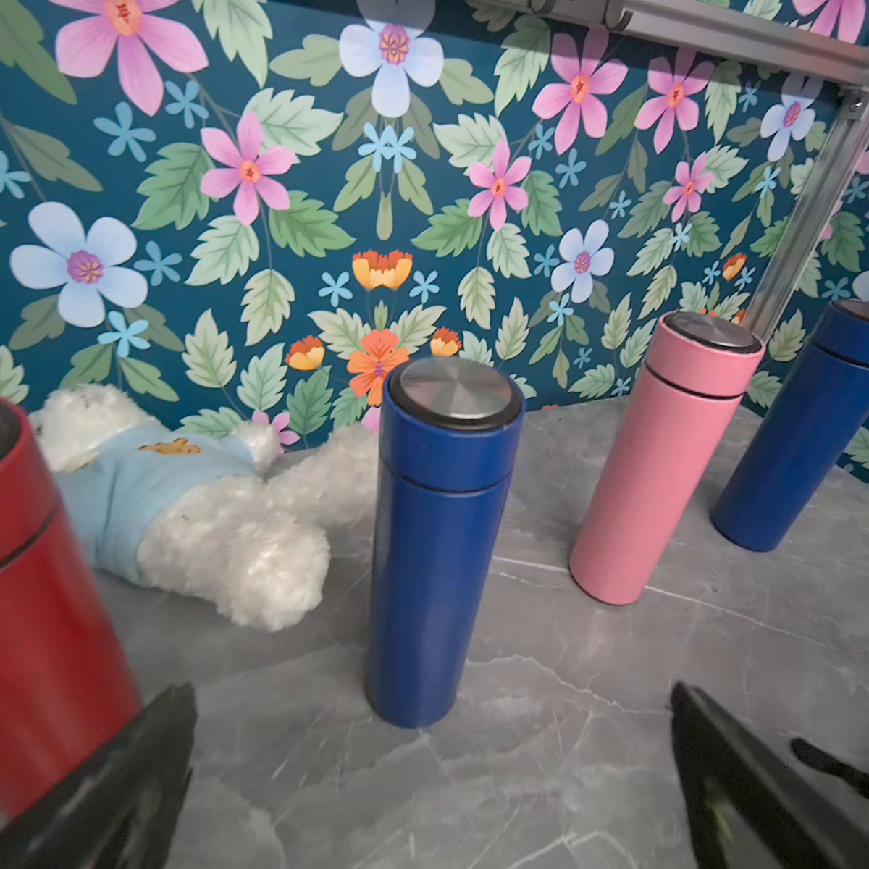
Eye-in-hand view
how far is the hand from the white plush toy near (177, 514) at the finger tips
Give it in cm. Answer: Around 27.1 centimeters.
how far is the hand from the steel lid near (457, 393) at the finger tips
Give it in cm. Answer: Around 13.2 centimeters.
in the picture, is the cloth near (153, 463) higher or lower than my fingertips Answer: Higher.
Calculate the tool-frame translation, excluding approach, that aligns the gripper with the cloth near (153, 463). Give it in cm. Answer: Left: 19.8 centimeters, down: 7.8 centimeters.
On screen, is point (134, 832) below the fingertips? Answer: Yes.
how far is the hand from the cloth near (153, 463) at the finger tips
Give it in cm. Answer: Around 31.3 centimeters.
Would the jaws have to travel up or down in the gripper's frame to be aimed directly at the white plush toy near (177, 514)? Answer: Down.
